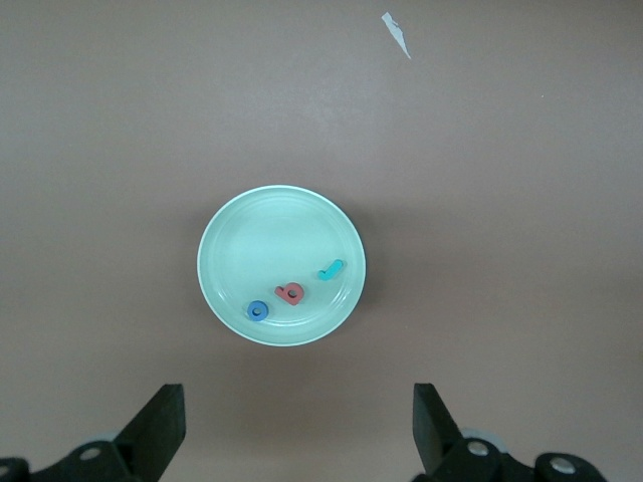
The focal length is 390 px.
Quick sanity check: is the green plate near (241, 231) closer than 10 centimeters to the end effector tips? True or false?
False.

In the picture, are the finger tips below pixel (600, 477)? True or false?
False.

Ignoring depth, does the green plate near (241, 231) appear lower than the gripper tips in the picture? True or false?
False.

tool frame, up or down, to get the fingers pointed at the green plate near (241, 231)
Up.

